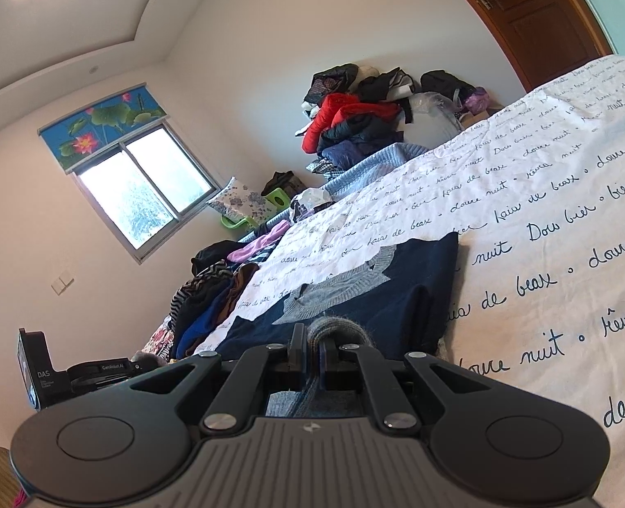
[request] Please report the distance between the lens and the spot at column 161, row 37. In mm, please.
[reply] Somewhere near 2364 millimeters.
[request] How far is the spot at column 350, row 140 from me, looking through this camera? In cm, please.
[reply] 183.4 centimeters or so.
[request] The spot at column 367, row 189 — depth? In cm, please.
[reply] It's roughly 80.0 centimeters from the lens.
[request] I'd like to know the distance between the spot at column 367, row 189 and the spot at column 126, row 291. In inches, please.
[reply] Best guess: 77.4 inches.
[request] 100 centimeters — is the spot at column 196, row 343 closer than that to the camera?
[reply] Yes.
